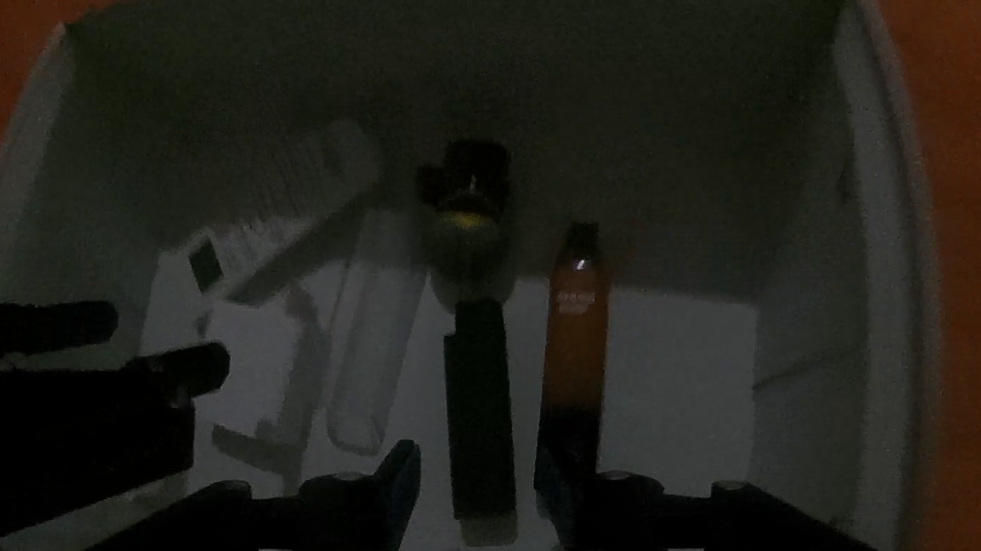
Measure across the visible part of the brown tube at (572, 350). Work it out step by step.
True span ≈ 2.4 cm
Endpoints: (545, 348), (605, 353)
Apparent span = sqrt((605 - 545)^2 + (353 - 348)^2) = 60 px
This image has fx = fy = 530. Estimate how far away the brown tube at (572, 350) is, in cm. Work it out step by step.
Distance from the camera = focal length * true span / apparent span = 530 * 2.4 / 60 = 21.2 cm
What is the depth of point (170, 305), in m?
0.261
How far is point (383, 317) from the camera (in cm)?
23.2
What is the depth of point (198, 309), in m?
0.254
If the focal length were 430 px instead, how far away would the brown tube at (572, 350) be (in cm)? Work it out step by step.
Distance from the camera = focal length * true span / apparent span = 430 * 2.4 / 60 = 17.2 cm
